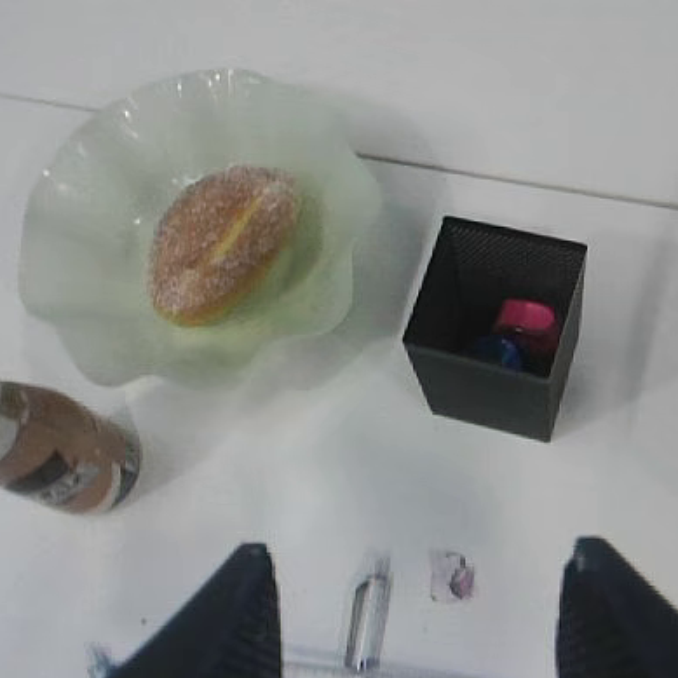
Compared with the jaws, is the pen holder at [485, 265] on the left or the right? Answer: My answer: right.
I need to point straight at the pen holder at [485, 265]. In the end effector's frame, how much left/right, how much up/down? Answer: Move 4.4 cm right and 5.6 cm down.
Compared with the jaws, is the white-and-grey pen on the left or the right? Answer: My answer: left.
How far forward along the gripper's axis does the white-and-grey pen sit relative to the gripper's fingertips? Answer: That'd be 27.2 cm.
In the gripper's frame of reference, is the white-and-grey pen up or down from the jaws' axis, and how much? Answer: You need 21.8 cm down.
